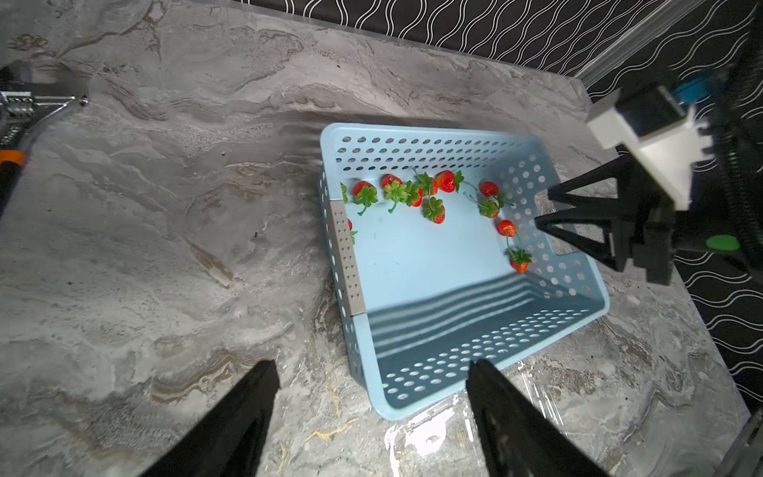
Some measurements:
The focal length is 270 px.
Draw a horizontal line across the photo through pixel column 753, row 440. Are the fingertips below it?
no
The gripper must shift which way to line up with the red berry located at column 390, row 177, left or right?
right
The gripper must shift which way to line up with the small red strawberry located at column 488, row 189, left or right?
right
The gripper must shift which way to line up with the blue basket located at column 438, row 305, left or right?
right
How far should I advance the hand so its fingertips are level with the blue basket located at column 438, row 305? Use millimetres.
about 172 millimetres
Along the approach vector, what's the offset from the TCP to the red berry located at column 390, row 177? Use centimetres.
about 24 centimetres
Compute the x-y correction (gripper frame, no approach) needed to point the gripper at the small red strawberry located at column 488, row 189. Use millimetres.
163 millimetres right / 42 millimetres down
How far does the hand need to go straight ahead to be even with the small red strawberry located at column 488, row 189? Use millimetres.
about 304 millimetres
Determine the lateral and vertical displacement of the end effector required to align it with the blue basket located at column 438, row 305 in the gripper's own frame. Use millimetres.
71 millimetres right / 125 millimetres down
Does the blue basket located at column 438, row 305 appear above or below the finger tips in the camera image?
above
